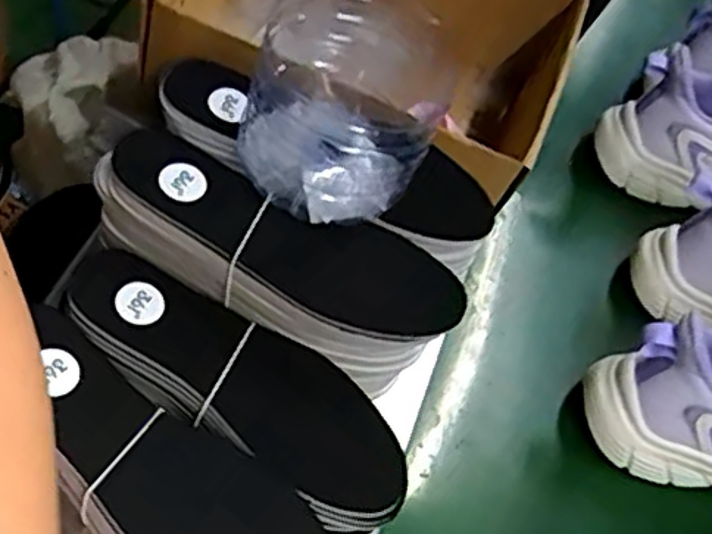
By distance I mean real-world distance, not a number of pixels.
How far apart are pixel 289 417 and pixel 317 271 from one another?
0.081m

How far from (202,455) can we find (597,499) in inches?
11.52

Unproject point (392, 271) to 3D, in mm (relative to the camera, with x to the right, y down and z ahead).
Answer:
(17, 3, 481)

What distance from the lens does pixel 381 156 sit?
19.17 inches

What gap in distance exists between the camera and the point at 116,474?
38.5 centimetres

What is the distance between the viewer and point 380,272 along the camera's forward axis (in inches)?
18.88

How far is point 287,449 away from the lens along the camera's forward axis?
431 millimetres

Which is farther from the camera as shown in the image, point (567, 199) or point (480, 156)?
point (567, 199)

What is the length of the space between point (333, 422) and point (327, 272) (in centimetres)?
8.2

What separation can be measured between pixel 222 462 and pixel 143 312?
3.89 inches

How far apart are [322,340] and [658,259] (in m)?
0.314

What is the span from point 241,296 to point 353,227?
0.250 ft

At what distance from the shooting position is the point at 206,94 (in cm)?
51.8

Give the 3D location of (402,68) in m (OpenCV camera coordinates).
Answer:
(0.030, -0.152, 0.679)

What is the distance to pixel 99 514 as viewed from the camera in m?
0.382

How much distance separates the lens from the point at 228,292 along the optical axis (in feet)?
1.535

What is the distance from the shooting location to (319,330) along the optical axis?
1.489 feet

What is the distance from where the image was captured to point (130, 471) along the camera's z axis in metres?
0.388

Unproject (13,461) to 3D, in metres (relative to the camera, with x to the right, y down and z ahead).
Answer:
(-0.123, 0.069, 0.283)
